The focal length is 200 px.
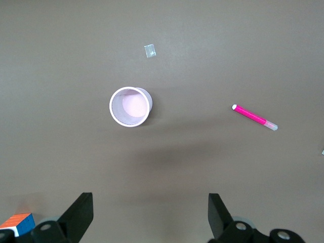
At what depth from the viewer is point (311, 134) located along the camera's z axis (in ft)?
1.713

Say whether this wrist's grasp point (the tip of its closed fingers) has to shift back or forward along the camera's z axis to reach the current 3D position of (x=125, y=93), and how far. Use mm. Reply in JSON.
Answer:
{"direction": "forward", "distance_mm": 340}

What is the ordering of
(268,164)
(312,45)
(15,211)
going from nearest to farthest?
(312,45), (268,164), (15,211)

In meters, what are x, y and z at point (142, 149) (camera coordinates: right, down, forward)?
(-0.060, 0.073, 0.557)

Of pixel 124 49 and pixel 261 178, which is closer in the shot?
pixel 124 49

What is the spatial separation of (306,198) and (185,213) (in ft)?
1.148

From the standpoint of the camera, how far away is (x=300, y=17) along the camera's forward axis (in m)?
0.465

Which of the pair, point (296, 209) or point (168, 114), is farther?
point (296, 209)

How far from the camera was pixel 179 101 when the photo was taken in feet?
1.716

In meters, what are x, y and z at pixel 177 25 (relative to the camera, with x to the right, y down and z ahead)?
(0.036, -0.243, 0.484)

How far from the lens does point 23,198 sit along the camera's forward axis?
2.013 ft

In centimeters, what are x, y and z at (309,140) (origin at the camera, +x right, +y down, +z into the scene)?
(39.5, 4.5, 52.6)

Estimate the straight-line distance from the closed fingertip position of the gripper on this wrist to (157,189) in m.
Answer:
0.438

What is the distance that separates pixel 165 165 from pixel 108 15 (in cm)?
42.5

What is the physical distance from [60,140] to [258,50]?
0.591m

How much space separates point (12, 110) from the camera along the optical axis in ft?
1.819

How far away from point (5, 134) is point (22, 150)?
66mm

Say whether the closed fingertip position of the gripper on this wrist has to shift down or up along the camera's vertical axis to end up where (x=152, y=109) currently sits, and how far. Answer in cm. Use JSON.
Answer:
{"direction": "up", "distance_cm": 10.0}

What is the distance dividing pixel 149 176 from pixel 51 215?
13.74 inches

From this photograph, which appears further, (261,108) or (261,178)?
(261,178)

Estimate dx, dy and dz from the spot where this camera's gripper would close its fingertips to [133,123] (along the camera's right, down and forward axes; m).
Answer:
(-0.060, -0.063, 0.291)

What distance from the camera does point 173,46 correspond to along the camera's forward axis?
1.623ft

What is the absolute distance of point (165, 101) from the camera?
0.526 metres

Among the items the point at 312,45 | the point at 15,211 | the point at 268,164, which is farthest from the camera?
the point at 15,211

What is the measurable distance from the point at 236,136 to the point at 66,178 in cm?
51.2

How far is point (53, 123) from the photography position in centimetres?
55.6

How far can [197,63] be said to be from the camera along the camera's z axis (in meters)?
0.500
